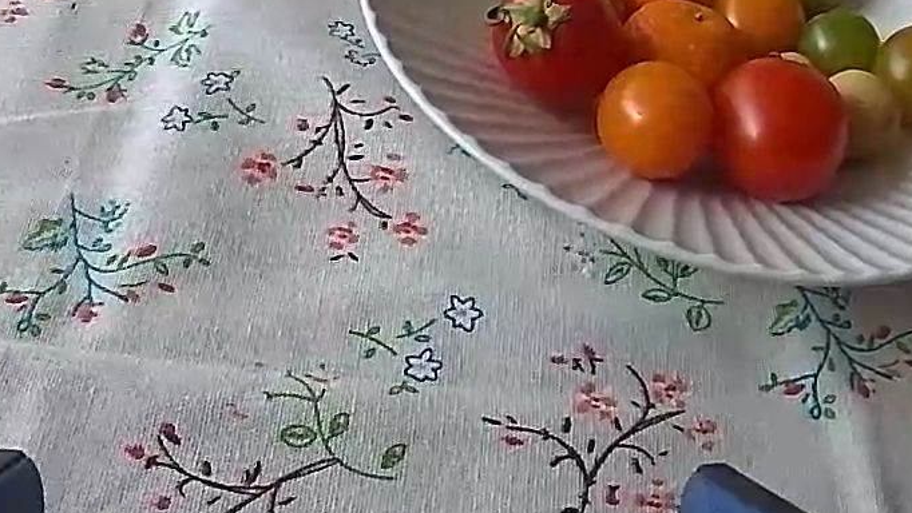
Am I right that the orange tomato located at (655, 110) is wider than 7 cm?
=> no
depth of the orange tomato located at (655, 110)
Reply in plain English.
=> I'd say 23.4 cm.
What's the camera's distance to the red tomato located at (781, 115)? Reply in plain English.
=> 23.1 cm, roughly.
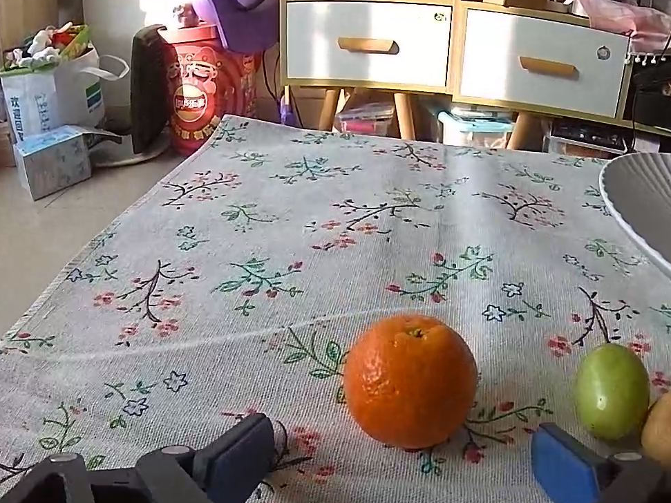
Am I right that the tangerine located at (411, 373) is wider than 2 cm?
=> yes
depth of the green fruit located at (611, 383)
Reply in plain English.
=> I'd say 15.5 cm.
What's the camera's distance to the tangerine located at (411, 373)? Reply in plain English.
=> 14.1 cm, roughly.
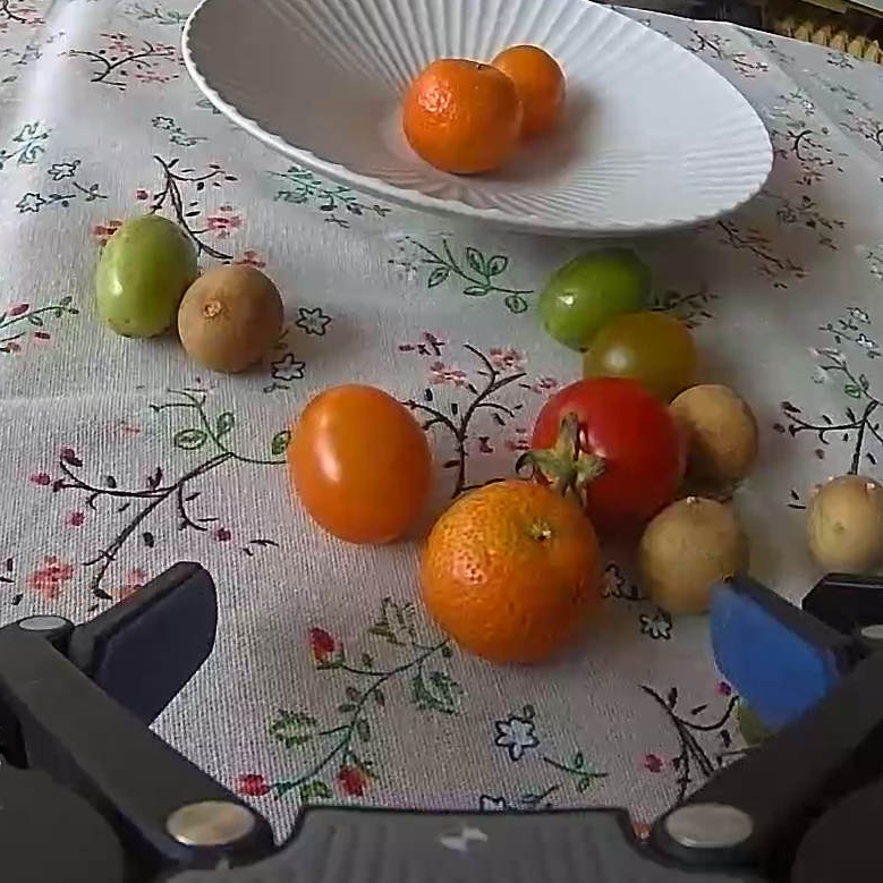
depth of the orange tomato located at (358, 456)
Reply in plain English.
=> I'd say 17.0 cm.
What's the camera's distance to the red tomato located at (622, 460)? Reply in plain English.
=> 18.0 cm, roughly.
